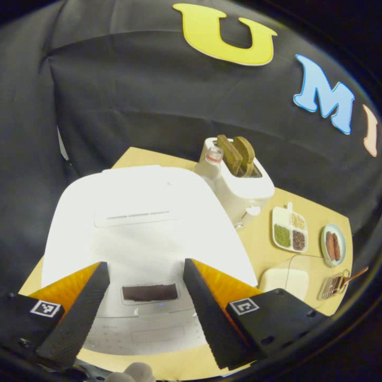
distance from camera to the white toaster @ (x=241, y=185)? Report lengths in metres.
That's 0.370 metres.
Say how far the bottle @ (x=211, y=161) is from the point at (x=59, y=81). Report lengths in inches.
Close to 29.0 inches.
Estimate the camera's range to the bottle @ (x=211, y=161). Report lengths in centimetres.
Estimated at 35.6 centimetres.
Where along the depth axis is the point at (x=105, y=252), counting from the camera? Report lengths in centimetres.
It's about 16.2 centimetres away.
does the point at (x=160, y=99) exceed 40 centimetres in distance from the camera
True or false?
true
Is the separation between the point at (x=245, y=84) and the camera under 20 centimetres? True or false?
false
